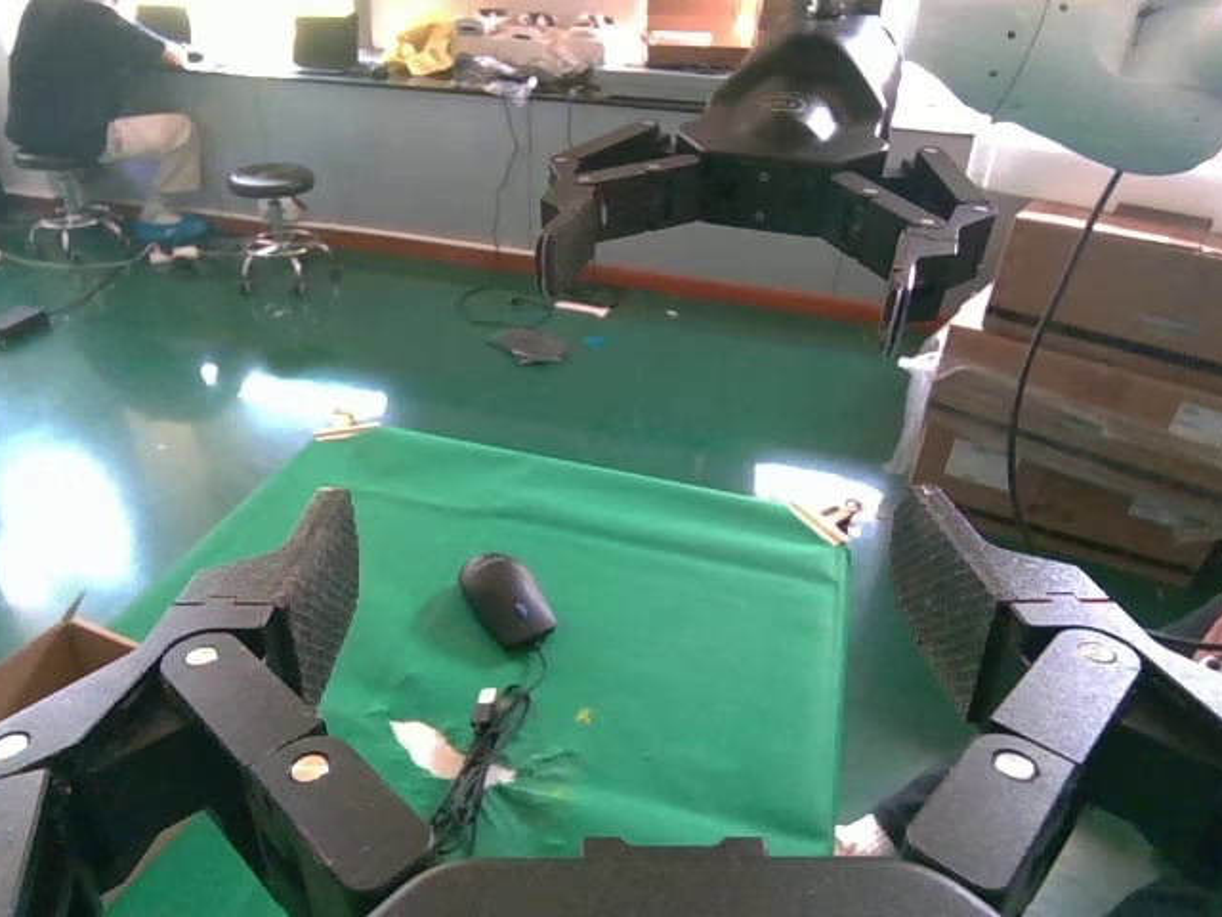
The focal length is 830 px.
- I'd like the real length of the small black oval mouse, please. Give it in centimetres.
- 9.3 cm.
